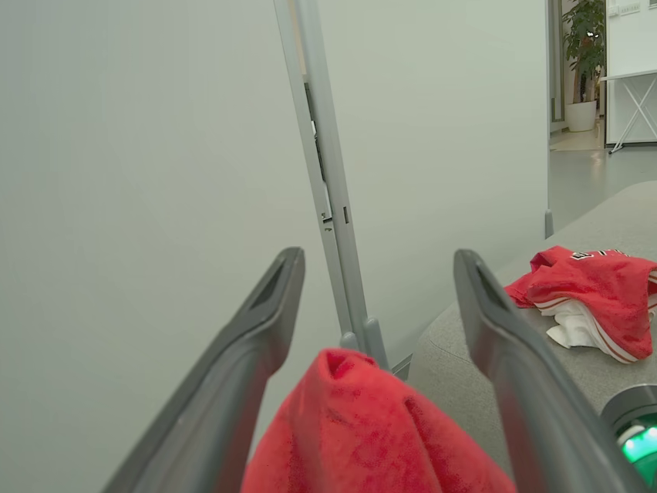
### Please report the distance between the lens and point (x=601, y=339). I need it in centimetres. Format: JSON
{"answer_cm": 39.8}

### More than 22 centimeters between the camera and the jersey @ (x=598, y=295)? Format: JSON
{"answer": true}

### Straight-line distance, the metal post @ (x=328, y=174) to the jersey @ (x=598, y=295) in centimetres? Format: JSON
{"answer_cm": 49.2}

